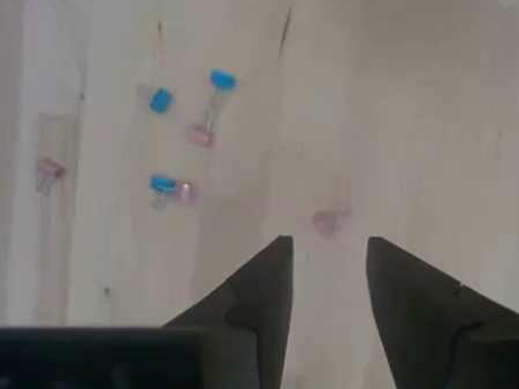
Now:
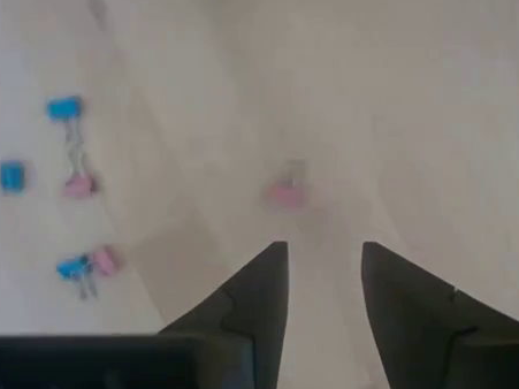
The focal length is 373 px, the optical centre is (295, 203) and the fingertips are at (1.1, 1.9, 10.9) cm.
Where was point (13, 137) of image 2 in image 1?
[177, 77]
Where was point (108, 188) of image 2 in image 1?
[217, 147]
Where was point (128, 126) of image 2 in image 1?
[256, 116]
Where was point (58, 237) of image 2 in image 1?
[164, 160]
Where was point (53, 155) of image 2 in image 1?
[195, 104]
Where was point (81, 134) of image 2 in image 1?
[223, 101]
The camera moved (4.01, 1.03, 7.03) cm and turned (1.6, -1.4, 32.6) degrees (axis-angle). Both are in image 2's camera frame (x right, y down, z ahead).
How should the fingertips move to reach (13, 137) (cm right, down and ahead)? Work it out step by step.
Same point in image 1: (177, 77)
Lens distortion: small
Without the rotation = (177, 77) rotated by (-1.6, 1.4, -32.6) degrees = (142, 168)
Parallax in x = 142 − 13 = 129 px
Pixels from centre = 142 − 295 = -153 px
Depth = (focal length × move right − pixels from centre × move ahead) ÷ parallax = (373 × 4.01 − (-153) × 7.03) ÷ 129 = (1495.73 − (-1075.59)) ÷ 129 = 2571.32 ÷ 129 = 19.9 cm
Right of the camera ≈ -15.2 cm
Down from the camera ≈ -3.6 cm
From the fingertips = (right, down, depth) − fingertips = (-15.2, -3.6, 19.9) − (1.1, 1.9, 10.9) = (-16.3, -5.5, 9.0) cm
Between the fingers? no
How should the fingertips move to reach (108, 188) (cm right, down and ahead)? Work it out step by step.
Same point in image 1: (217, 147)
Lens distortion: small
Without the rotation = (217, 147) rotated by (-1.6, 1.4, -32.6) degrees = (211, 205)
Parallax in x = 211 − 108 = 103 px
Pixels from centre = 211 − 295 = -84 px
Depth = (focal length × move right − pixels from centre × move ahead) ÷ parallax = (373 × 4.01 − (-84) × 7.03) ÷ 103 = (1495.73 − (-590.52)) ÷ 103 = 2086.25 ÷ 103 = 20.3 cm
Right of the camera = (x − centre x) × depth ÷ focal length = (108 − 295) × 20.3 ÷ 373 = -10.2 cm
Down from the camera = (y − centre y) × depth ÷ focal length = (188 − 203) × 20.3 ÷ 373 = -0.8 cm
From the fingertips = (right, down, depth) − fingertips = (-10.2, -0.8, 20.3) − (1.1, 1.9, 10.9) = (-11.3, -2.7, 9.4) cm
Between the fingers? no
